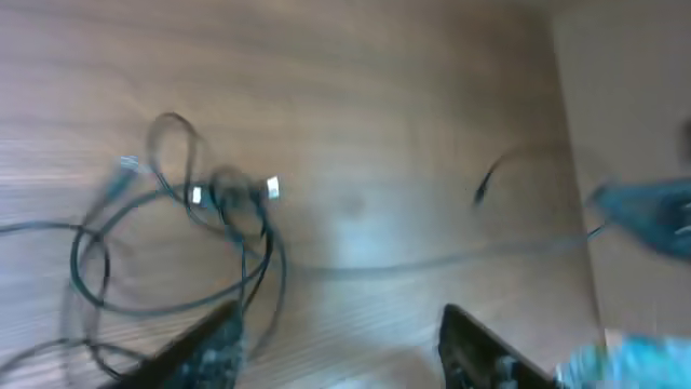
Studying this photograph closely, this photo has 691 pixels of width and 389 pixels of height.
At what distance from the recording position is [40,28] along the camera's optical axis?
287 mm

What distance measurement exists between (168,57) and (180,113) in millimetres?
57

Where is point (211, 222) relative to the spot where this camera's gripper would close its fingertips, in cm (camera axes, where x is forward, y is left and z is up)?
(25.1, 13.3, 0.7)

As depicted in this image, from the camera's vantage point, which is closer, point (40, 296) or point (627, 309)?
point (40, 296)

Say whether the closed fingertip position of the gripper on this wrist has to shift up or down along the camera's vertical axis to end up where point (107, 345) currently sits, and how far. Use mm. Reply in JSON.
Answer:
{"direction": "down", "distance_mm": 90}

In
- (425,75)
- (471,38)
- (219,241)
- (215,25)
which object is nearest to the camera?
(219,241)

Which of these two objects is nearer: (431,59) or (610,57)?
(431,59)

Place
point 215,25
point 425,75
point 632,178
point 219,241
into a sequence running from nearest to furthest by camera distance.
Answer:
point 219,241 < point 215,25 < point 425,75 < point 632,178

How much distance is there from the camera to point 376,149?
48.5 cm

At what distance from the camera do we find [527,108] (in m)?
0.752

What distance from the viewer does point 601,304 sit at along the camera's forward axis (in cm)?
83.4

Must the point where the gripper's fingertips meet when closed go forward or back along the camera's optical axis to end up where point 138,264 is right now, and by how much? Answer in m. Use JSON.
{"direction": "forward", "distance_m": 0.211}

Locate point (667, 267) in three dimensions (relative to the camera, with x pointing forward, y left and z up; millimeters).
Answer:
(734, -681, -152)

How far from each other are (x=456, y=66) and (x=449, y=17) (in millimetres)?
92

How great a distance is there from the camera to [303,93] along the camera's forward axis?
1.404ft

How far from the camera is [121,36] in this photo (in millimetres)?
320

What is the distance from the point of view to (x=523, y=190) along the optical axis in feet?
2.301

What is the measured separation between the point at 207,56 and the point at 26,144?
17.6cm

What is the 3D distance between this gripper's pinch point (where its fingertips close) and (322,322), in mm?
330

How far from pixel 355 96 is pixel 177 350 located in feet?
1.458

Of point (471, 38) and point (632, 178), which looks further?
point (632, 178)

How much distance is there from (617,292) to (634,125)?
1.251ft

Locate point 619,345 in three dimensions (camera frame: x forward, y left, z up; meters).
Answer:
(0.890, -0.701, -0.385)

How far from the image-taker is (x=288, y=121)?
41.1cm

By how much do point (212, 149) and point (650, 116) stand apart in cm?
88.1

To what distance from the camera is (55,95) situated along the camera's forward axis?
0.942ft

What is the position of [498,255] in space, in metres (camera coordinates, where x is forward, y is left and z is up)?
(0.622, -0.271, -0.107)
